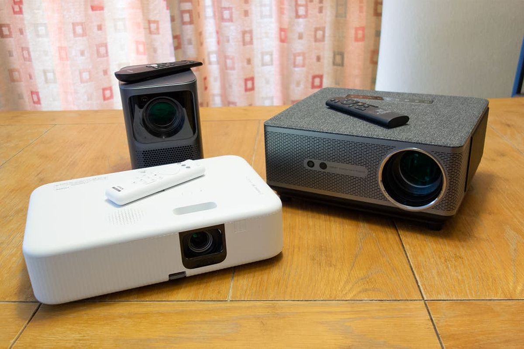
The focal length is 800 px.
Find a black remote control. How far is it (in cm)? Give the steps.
Location: (153, 70)
Endpoints: (115, 76), (201, 63)
Apparent size = √((201 - 115)² + (76 - 63)²) = 87 px
True size ≈ 12.5 cm
Depth = focal length · true size / apparent size = 800 · 12.5 / 87 = 114.9 cm
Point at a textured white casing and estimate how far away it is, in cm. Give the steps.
Location: (142, 229)
Endpoints: (24, 252), (280, 204)
Apparent size = √((280 - 24)² + (252 - 204)²) = 260 px
True size ≈ 31.4 cm
Depth = focal length · true size / apparent size = 800 · 31.4 / 260 = 96.6 cm
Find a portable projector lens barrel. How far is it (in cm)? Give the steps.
Location: (412, 179)
Endpoints: (382, 164), (442, 193)
Apparent size = √((442 - 382)² + (193 - 164)²) = 67 px
True size ≈ 9.1 cm
Depth = focal length · true size / apparent size = 800 · 9.1 / 67 = 108.7 cm
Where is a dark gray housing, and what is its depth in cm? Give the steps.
Location: (372, 149)
Endpoints: (265, 154), (482, 143)
Apparent size = √((482 - 265)² + (154 - 143)²) = 217 px
True size ≈ 30.1 cm
Depth = focal length · true size / apparent size = 800 · 30.1 / 217 = 111.0 cm
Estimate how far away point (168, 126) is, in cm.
118.2
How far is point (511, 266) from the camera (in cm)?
99.8
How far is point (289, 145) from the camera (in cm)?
112.9
